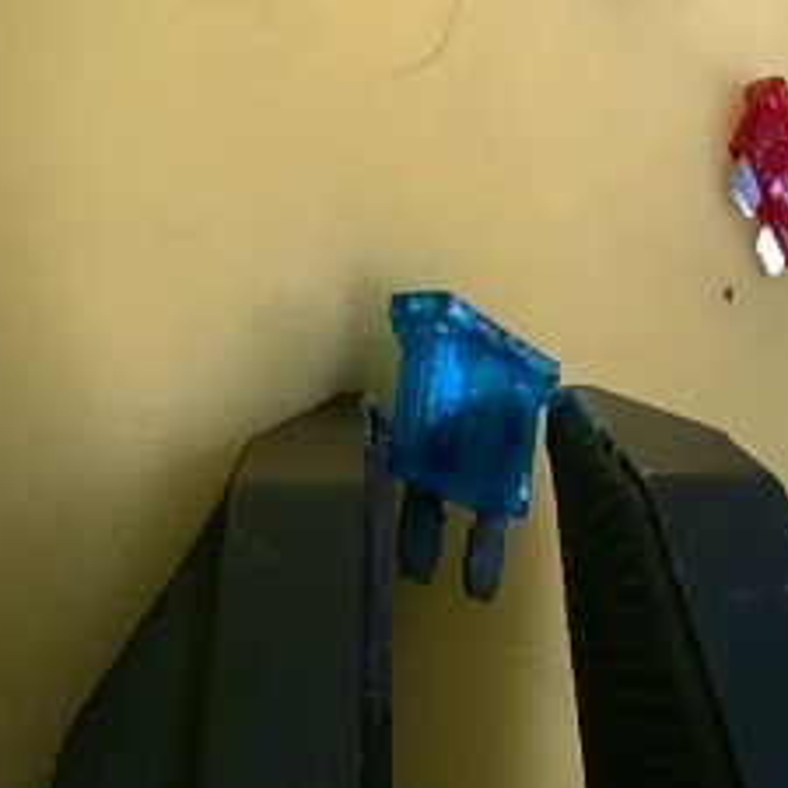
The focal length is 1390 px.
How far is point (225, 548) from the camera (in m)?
0.08
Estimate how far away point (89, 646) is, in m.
0.08
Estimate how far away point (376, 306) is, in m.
0.10
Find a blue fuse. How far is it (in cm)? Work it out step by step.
Position in the image: (467, 415)
Edges: (474, 309), (474, 597)
Span in the image = 597 - 309 = 288 px
Actual span ~ 2.1 cm
Depth = focal length * actual span / span in the image = 1390 * 2.1 / 288 = 10.1 cm
